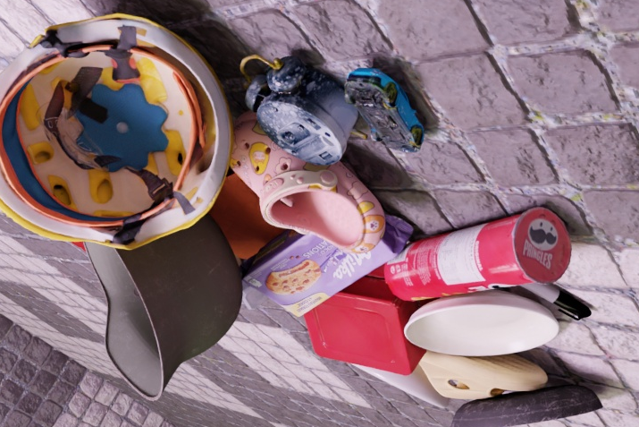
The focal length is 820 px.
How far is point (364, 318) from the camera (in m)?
1.001
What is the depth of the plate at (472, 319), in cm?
97.8
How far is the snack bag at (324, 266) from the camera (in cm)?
95.3
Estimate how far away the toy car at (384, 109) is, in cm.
71.8
